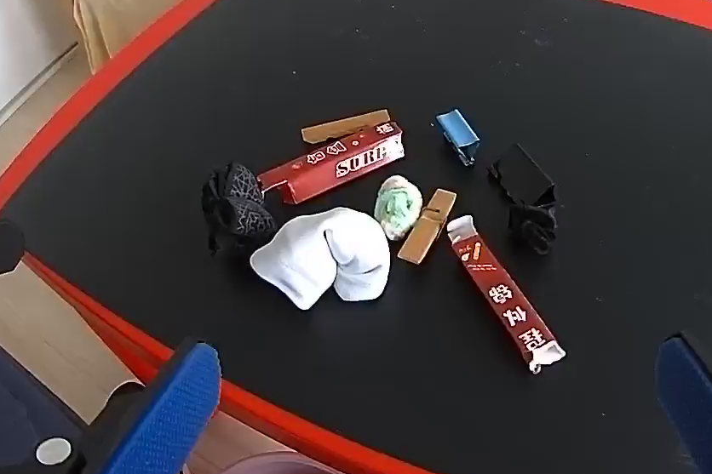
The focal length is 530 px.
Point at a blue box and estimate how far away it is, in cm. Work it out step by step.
Position in the image: (457, 137)
Endpoints: (444, 113), (475, 158)
Size in the image = √((475 - 444)² + (158 - 113)²) = 55 px
Real size ≈ 3.5 cm
Distance = focal length × real size / size in the image = 530 × 3.5 / 55 = 33.7 cm
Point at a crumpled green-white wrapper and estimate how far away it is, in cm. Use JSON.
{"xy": [398, 201], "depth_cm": 28.5}
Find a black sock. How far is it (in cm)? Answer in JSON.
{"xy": [238, 205], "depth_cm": 25.9}
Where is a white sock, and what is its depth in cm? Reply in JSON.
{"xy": [325, 269], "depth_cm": 24.6}
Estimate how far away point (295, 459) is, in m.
0.441
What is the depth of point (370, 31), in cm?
43.2
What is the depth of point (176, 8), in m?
0.489
